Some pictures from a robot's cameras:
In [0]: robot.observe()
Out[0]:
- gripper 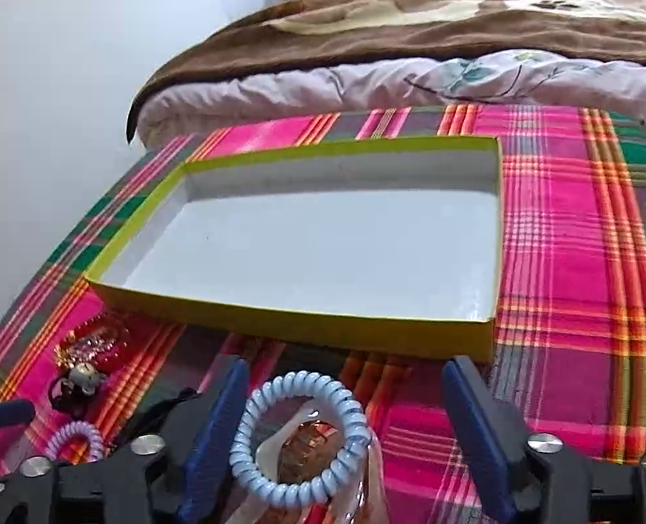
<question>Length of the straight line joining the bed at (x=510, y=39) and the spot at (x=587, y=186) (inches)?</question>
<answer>20.7in.</answer>
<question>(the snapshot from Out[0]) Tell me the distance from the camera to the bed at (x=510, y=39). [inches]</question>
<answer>23.3in.</answer>
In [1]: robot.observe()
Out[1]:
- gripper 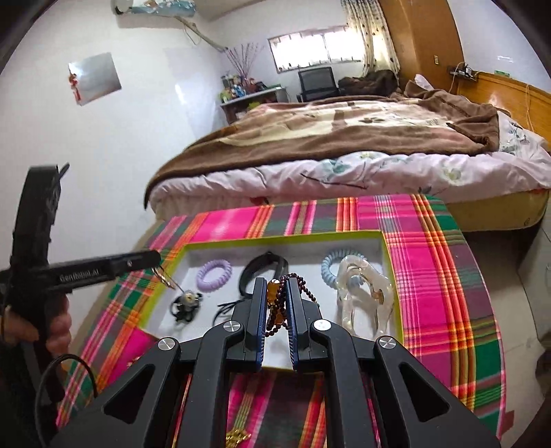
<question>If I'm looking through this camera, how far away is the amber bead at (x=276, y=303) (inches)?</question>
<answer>5.0in.</answer>
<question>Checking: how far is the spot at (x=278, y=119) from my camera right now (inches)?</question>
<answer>44.6in.</answer>
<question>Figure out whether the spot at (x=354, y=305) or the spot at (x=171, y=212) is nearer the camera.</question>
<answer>The spot at (x=354, y=305).</answer>
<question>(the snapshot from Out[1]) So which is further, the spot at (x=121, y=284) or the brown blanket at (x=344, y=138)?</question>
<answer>The brown blanket at (x=344, y=138).</answer>
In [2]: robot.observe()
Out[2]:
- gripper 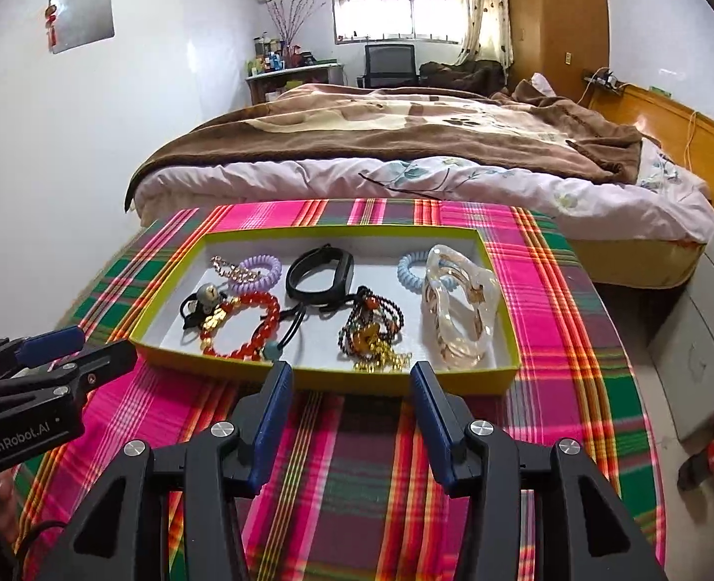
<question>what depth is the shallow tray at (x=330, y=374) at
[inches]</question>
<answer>6.7in.</answer>
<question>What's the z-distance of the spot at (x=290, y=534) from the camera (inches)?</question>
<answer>4.9in.</answer>
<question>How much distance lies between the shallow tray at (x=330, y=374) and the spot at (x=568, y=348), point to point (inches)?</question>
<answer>7.3in.</answer>
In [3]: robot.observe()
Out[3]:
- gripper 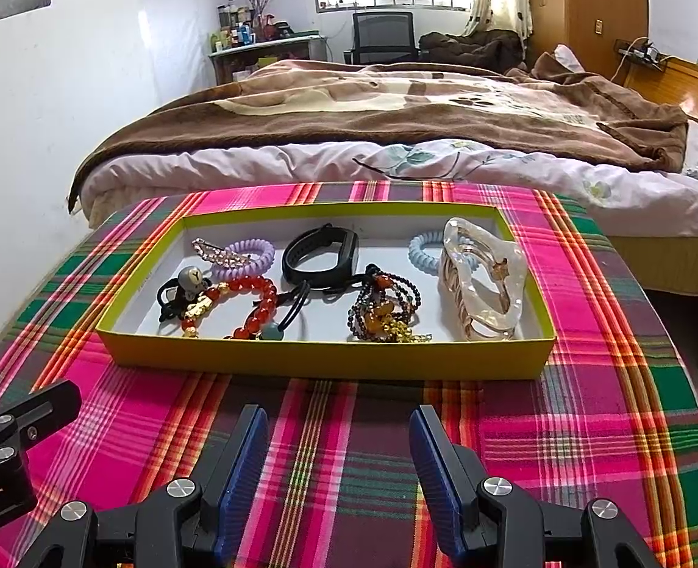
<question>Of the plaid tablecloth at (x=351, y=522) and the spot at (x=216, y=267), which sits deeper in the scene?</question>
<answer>The spot at (x=216, y=267).</answer>
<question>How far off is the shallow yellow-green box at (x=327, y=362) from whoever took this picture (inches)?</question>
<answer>7.7in.</answer>
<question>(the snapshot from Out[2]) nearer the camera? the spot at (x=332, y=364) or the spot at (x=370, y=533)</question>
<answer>The spot at (x=370, y=533).</answer>
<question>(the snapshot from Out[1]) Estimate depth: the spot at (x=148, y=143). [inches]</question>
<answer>54.2in.</answer>
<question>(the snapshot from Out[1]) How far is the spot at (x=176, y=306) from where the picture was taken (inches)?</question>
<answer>9.1in.</answer>
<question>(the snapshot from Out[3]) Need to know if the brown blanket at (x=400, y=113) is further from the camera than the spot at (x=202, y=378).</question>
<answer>Yes.</answer>
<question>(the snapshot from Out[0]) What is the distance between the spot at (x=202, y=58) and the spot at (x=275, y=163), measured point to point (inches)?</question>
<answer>28.2in.</answer>
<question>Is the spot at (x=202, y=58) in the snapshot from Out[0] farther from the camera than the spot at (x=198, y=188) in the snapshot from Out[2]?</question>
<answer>Yes.</answer>
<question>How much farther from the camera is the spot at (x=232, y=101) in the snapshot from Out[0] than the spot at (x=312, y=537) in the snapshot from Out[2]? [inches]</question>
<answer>24.5in.</answer>
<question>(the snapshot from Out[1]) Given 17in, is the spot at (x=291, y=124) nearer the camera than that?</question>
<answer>No.</answer>
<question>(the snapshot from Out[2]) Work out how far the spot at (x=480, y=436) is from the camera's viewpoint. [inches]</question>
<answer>2.8in.</answer>
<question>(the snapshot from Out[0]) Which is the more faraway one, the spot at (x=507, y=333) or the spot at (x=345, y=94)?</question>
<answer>The spot at (x=345, y=94).</answer>
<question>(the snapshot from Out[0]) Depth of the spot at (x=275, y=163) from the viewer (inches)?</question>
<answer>12.7in.</answer>
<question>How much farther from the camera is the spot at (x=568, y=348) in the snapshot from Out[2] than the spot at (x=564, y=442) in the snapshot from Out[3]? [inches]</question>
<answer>1.5in.</answer>
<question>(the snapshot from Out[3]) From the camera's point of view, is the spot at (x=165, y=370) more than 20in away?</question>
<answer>No.</answer>
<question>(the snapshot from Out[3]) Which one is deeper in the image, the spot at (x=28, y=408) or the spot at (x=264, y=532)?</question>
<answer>The spot at (x=264, y=532).</answer>
